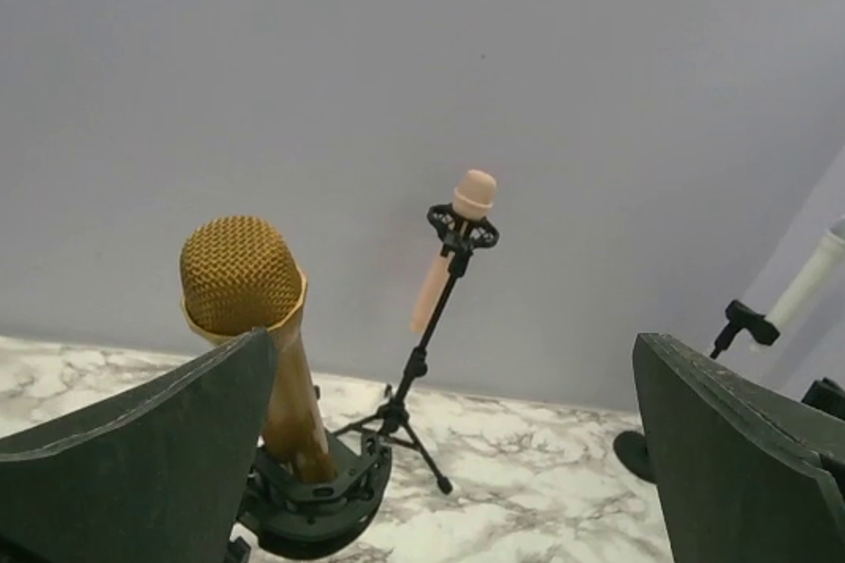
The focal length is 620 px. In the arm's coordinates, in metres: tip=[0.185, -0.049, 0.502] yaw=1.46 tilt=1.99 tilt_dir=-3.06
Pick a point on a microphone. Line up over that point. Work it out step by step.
Microphone: at (243, 279)
Going straight down, the gripper lands: below the picture
Error right in the picture ≈ -0.069 m
Error up in the picture ≈ 0.082 m
Picture right, in the arm's axes = (cos(yaw), sin(yaw)) = (cos(1.46), sin(1.46)) = (0.111, 0.994)
Picture up, in the arm's axes = (-sin(yaw), cos(yaw)) = (-0.994, 0.111)
Move = error right × picture right + error up × picture up = -0.069 × (0.111, 0.994) + 0.082 × (-0.994, 0.111) = (-0.089, -0.059) m
New position = tip + move = (0.185, -0.049) + (-0.089, -0.059) = (0.096, -0.108) m
Distance to move = √((-0.089)² + (-0.059)²) = 0.107 m
Lined up before moving (within 0.02 m)? 0.107 ≥ 0.02, so no
